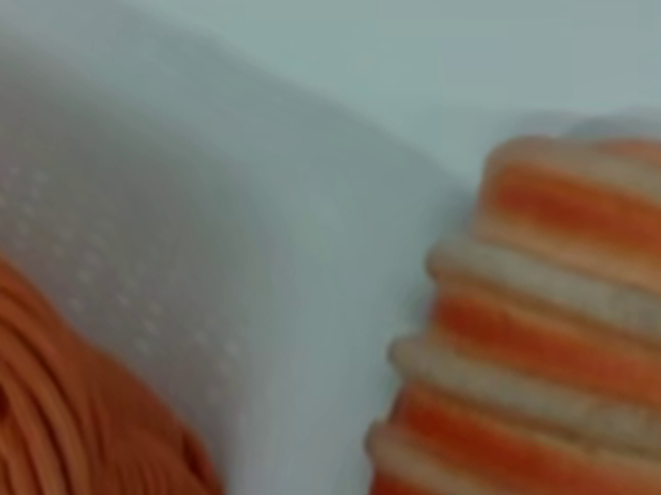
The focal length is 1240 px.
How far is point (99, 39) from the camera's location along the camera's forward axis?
0.316 metres

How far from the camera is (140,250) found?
11.95 inches

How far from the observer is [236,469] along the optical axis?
28.5 centimetres

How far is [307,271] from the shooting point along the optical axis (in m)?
0.281

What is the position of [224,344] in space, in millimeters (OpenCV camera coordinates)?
(-25, 23, 290)

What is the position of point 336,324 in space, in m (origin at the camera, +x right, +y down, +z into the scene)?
(0.001, 0.017, 0.277)

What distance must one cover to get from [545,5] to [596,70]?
0.019 meters

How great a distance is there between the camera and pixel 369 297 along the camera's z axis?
0.274 meters

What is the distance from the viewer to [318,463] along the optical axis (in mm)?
276

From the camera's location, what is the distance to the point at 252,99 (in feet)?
0.961

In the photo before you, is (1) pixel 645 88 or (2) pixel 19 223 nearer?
(1) pixel 645 88

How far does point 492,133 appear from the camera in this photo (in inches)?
10.42

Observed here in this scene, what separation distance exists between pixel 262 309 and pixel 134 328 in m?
0.037

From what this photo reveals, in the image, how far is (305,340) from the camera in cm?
28.0

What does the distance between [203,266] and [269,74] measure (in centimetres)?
4.8

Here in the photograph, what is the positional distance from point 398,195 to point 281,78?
4.2 cm

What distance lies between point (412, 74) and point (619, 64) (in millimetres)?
45

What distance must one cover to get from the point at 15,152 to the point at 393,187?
112 mm

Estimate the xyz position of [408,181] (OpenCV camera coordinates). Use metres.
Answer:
(0.017, -0.015, 0.272)
